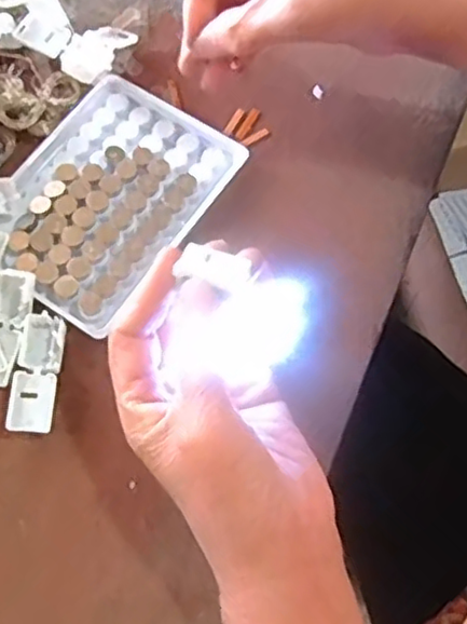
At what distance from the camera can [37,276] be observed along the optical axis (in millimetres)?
340

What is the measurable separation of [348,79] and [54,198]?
0.583 ft

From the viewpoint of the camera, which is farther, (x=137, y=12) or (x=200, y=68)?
(x=137, y=12)

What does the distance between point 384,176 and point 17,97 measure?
201mm

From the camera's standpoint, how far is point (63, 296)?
1.117 ft

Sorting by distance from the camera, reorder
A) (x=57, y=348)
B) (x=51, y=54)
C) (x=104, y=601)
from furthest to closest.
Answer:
(x=51, y=54) > (x=57, y=348) > (x=104, y=601)

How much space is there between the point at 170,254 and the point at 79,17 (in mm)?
213

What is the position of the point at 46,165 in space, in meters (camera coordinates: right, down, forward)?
(-0.100, -0.077, 0.373)

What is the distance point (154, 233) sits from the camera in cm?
35.7

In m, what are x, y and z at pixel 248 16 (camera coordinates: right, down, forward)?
(0.006, -0.131, 0.319)

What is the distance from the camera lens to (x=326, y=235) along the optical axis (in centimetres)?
36.9

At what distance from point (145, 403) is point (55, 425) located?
6.2 cm

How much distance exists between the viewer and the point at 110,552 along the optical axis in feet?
1.00

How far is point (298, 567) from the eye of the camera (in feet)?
0.86

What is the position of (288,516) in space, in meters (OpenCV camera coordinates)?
(0.020, 0.076, 0.264)

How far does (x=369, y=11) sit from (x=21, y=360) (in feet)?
0.71

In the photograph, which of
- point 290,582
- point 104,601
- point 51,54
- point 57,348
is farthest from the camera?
point 51,54

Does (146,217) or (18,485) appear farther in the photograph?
(146,217)

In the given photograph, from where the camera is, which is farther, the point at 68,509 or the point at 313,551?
the point at 68,509

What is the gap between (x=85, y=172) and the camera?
36.5cm

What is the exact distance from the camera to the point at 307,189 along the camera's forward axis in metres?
0.38

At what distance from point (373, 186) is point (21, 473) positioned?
230 millimetres

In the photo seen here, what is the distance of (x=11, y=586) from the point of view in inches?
11.72
